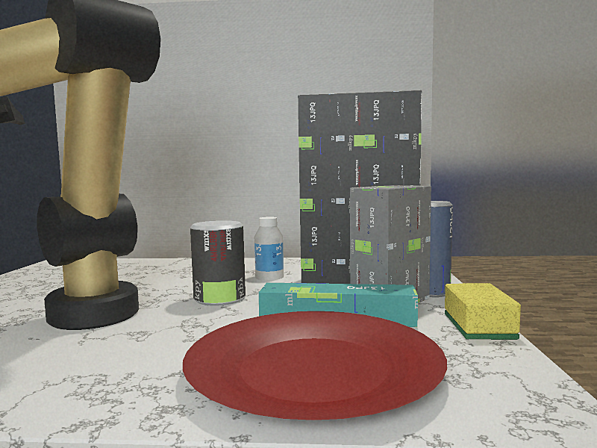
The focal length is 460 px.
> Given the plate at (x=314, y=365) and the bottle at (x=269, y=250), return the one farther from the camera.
bottle
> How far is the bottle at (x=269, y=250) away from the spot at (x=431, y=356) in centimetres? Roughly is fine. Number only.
40
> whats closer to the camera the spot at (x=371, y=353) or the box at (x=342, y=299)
spot at (x=371, y=353)
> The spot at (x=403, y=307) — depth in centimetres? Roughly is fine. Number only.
53
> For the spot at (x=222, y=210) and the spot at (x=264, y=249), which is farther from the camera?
spot at (x=222, y=210)
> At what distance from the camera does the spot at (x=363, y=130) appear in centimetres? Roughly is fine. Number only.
68
